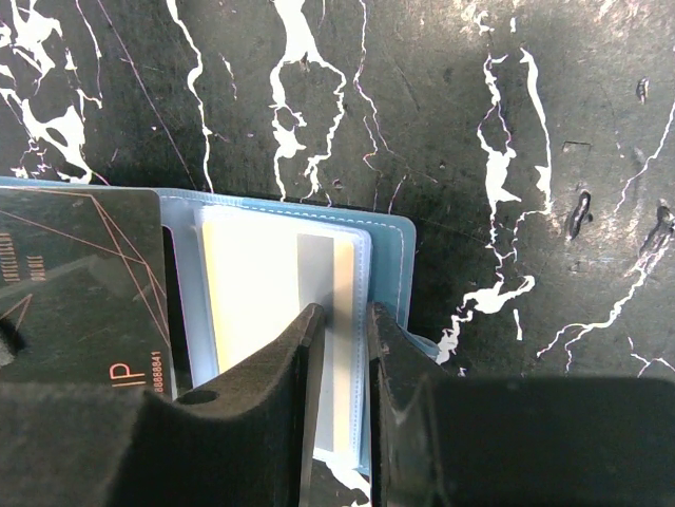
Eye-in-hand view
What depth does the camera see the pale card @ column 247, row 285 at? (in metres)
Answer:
About 0.159m
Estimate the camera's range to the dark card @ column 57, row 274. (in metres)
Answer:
About 0.133m
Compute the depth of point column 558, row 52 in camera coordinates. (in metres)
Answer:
About 0.112m
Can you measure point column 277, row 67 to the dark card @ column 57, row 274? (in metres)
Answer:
About 0.086m
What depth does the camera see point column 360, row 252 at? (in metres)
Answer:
About 0.143m
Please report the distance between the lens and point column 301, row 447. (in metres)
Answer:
About 0.107m
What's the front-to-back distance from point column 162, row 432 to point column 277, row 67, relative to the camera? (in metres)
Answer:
About 0.096m
